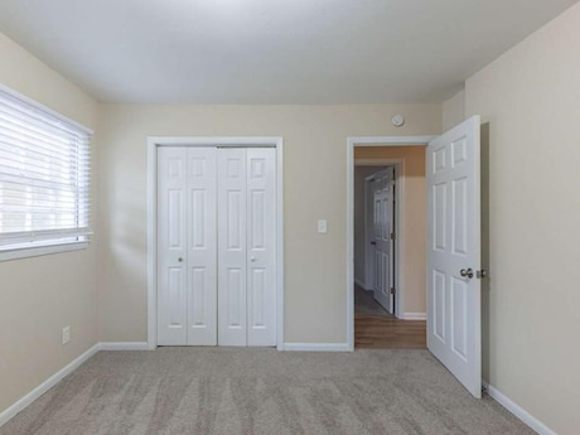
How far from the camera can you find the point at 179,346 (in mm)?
3225

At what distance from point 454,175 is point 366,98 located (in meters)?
1.08

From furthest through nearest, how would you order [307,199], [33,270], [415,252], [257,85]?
[415,252], [307,199], [257,85], [33,270]

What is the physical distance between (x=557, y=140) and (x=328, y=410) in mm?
2123

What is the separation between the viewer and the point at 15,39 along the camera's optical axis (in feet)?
6.57

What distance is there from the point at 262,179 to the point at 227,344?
168cm

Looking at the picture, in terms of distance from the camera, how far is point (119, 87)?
2746 mm

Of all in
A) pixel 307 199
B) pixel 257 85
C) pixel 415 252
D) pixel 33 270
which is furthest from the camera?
pixel 415 252

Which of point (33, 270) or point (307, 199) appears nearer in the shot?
point (33, 270)

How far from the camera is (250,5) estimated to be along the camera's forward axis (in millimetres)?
1729

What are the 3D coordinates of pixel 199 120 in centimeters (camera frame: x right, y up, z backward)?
(-89, 94, -321)

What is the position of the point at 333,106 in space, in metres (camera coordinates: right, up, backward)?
(0.41, 1.08, -3.28)

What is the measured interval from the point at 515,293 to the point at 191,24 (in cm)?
262

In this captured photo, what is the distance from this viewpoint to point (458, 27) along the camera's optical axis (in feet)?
6.62

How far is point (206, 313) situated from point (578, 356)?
2.76 meters

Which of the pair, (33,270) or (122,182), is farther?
(122,182)

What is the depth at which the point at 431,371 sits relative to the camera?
2.84m

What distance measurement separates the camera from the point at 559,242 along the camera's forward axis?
196cm

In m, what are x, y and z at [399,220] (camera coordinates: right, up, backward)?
(1.43, -0.04, -4.55)

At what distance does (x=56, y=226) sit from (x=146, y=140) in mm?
1130

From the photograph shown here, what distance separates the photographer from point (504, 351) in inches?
93.1

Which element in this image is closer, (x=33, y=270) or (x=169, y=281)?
(x=33, y=270)

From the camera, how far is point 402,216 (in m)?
4.47
